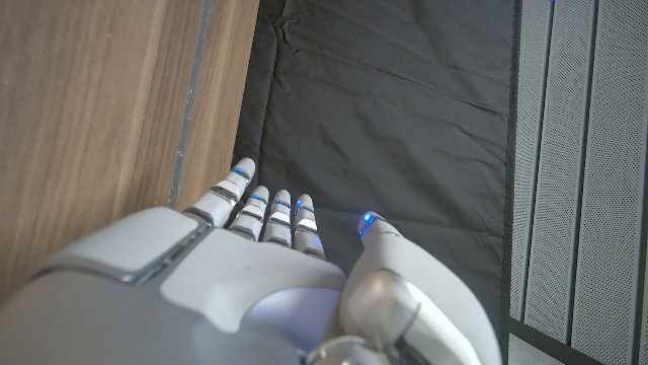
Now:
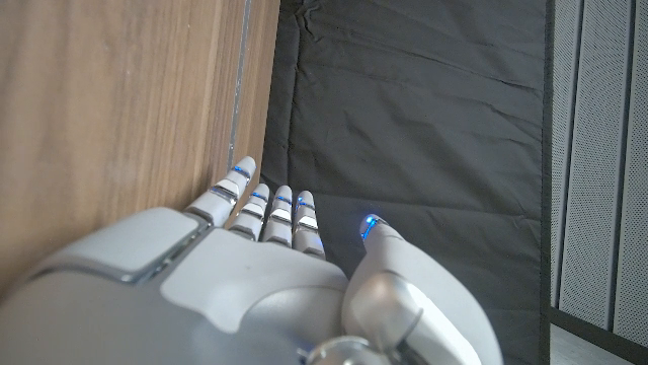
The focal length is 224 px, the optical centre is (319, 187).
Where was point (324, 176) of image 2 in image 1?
[295, 186]
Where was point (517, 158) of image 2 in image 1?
[483, 177]
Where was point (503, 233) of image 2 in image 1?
[468, 249]
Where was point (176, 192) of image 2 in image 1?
[89, 202]
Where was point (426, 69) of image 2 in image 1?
[400, 87]
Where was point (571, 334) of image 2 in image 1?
[533, 347]
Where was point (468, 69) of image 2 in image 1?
[439, 90]
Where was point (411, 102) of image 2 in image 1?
[384, 118]
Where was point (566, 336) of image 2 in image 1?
[529, 349]
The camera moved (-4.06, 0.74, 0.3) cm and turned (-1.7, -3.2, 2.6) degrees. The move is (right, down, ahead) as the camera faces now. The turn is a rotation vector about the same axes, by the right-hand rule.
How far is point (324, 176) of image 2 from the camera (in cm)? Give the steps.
In image 1: (295, 186)
Lens distortion: small
Corrected for the turn = (295, 186) rotated by (1.7, 3.2, -2.6) degrees = (307, 180)
Parallax in x = 307 − 324 = -17 px
Pixels from centre = 307 − 319 = -12 px
Depth = (focal length × move right − pixels from centre × move ahead) / parallax = (224 × (-4.06) − (-12) × 0.3) / (-17) = (-909.44 − (-3.6)) / (-17) = -905.84 / (-17) = 53.3 cm
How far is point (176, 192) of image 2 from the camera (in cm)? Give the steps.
In image 1: (89, 202)
Lens distortion: small
Corrected for the turn = (89, 202) rotated by (1.7, 3.2, -2.6) degrees = (114, 204)
Parallax in x = 114 − 176 = -62 px
Pixels from centre = 114 − 319 = -205 px
Depth = (focal length × move right − pixels from centre × move ahead) / parallax = (224 × (-4.06) − (-205) × 0.3) / (-62) = (-909.44 − (-61.5)) / (-62) = -847.94 / (-62) = 13.7 cm
